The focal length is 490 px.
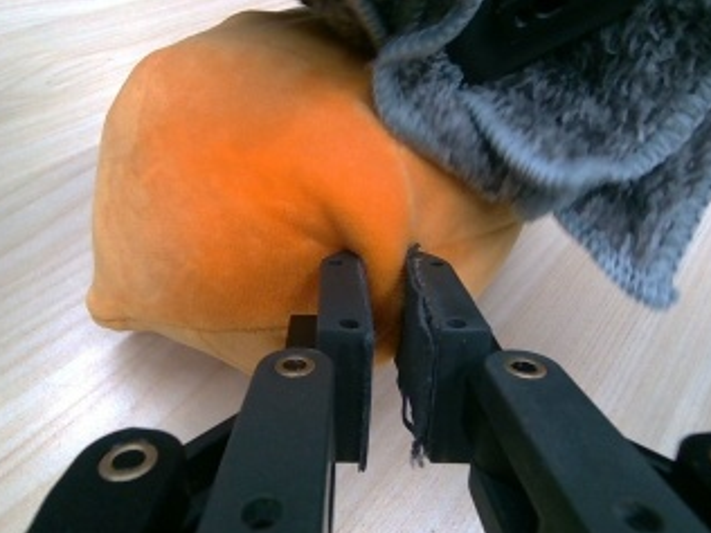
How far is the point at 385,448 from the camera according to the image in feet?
0.561

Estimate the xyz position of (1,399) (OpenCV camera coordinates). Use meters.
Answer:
(-0.115, 0.043, 0.153)

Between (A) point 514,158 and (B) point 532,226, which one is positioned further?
(B) point 532,226

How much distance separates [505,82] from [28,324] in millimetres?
172

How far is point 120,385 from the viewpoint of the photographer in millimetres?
163

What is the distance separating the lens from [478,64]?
103 millimetres

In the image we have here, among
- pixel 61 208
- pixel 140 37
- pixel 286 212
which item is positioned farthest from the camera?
pixel 140 37

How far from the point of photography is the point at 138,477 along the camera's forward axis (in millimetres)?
54

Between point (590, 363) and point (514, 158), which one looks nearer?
point (514, 158)

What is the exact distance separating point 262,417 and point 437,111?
0.252 ft

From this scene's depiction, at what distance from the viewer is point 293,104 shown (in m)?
0.092

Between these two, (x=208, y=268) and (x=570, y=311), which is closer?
(x=208, y=268)

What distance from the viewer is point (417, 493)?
16.4cm

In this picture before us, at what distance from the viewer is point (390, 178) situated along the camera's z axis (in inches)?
3.76

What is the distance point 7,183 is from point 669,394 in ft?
0.966

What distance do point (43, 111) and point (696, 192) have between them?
26.1 cm

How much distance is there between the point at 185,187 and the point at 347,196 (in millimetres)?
33

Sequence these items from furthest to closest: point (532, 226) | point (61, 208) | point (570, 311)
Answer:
1. point (532, 226)
2. point (570, 311)
3. point (61, 208)

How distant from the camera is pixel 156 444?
0.196 feet

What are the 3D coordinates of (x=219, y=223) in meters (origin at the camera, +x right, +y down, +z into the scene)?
(-0.027, -0.008, 0.097)

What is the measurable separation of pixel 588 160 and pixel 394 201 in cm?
4.1

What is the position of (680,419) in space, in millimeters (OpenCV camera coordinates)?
(133, 63, 203)

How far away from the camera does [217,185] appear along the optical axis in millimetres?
95
